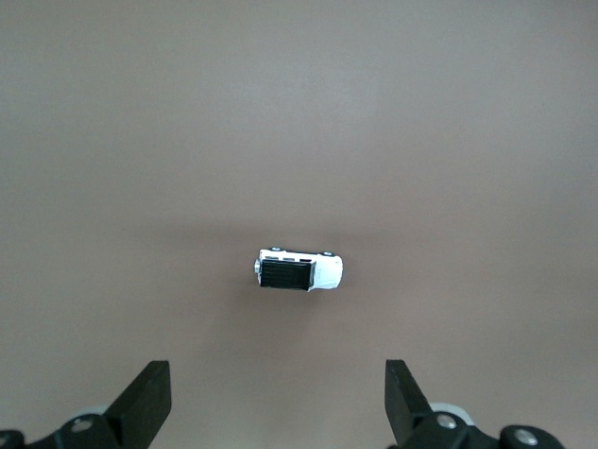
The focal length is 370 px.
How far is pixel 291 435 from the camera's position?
0.630 m

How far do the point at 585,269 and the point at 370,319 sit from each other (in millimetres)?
358

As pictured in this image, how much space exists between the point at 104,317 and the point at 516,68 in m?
0.732

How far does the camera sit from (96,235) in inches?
21.98

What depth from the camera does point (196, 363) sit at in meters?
0.601

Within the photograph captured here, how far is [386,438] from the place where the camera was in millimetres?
636

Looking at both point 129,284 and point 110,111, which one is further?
point 129,284

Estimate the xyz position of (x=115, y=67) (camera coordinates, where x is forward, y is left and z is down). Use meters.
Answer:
(0.515, 0.258, -0.221)

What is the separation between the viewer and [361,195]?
55.6 centimetres

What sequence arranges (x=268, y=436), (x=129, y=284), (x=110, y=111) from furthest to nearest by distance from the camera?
(x=268, y=436), (x=129, y=284), (x=110, y=111)

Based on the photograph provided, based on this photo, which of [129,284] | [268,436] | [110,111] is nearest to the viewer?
[110,111]

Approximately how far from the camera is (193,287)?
577mm

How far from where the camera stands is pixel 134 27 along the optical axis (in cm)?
50.6

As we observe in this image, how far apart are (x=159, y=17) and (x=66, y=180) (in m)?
0.269

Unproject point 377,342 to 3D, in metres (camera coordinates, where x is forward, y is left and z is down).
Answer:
(0.601, -0.130, 0.195)

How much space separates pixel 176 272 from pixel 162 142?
199 millimetres

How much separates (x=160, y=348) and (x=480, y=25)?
27.13 inches

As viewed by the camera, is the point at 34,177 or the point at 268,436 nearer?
the point at 34,177

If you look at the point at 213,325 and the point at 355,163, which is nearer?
the point at 355,163

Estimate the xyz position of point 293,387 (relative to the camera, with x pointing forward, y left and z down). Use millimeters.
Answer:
(613, 10, 274)

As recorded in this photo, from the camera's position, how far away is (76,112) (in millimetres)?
525

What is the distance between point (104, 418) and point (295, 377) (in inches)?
21.41

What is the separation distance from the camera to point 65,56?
51.1cm
